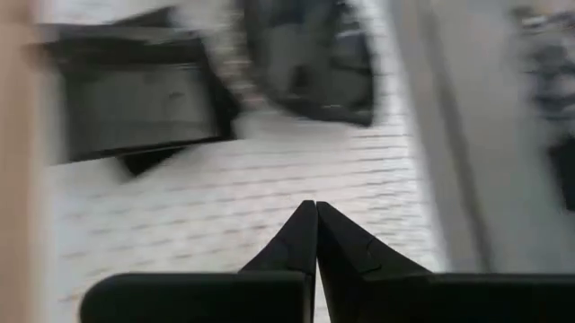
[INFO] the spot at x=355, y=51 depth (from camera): 0.18 metres
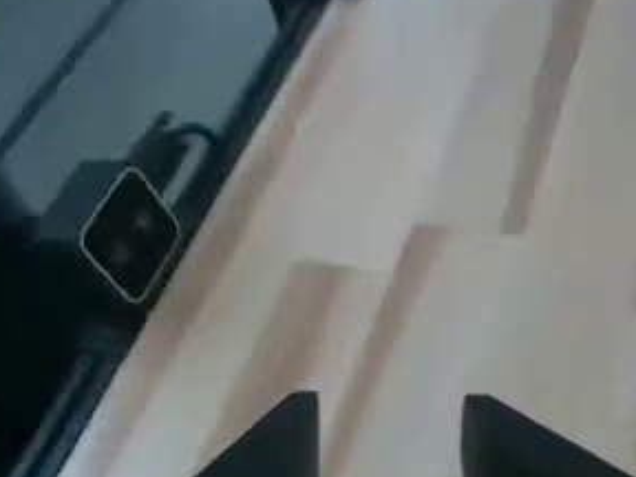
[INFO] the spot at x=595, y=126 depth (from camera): 0.30 metres
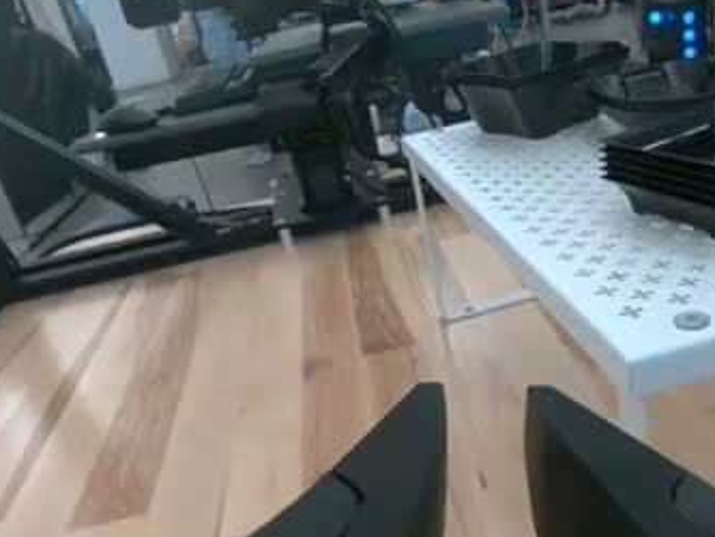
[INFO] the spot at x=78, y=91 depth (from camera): 3.66 metres
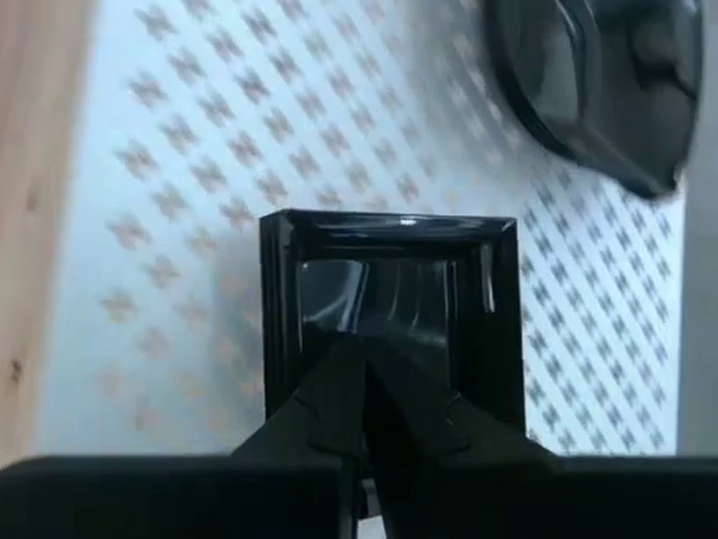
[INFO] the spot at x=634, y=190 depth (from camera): 0.16 metres
